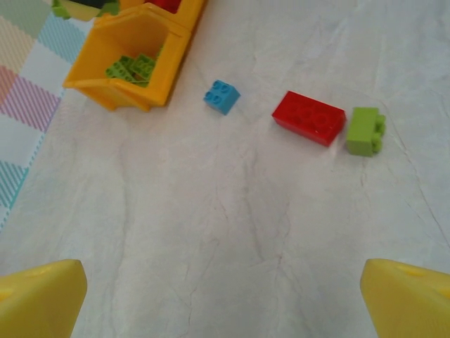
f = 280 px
Which has fewer pixel columns between it and the image's right edge: the lime green brick at (368, 127) or the blue brick at (222, 95)?
Options: the lime green brick | the blue brick
the lime green brick
One person says the blue brick at (222, 95) is left of the lime green brick at (368, 127) in the camera view; another says right. Which word did the mistaken person use: right or left?
Options: left | right
right
For a time-of-flight sensor at the lens, would the blue brick at (222, 95) or the lime green brick at (368, 127) return its echo later? Answer the lime green brick at (368, 127) or the blue brick at (222, 95).
Options: the lime green brick | the blue brick
the blue brick
Is the strip of image to the left of the red lego at (318, 121) wider than the strip to its right?
Options: yes | no
yes
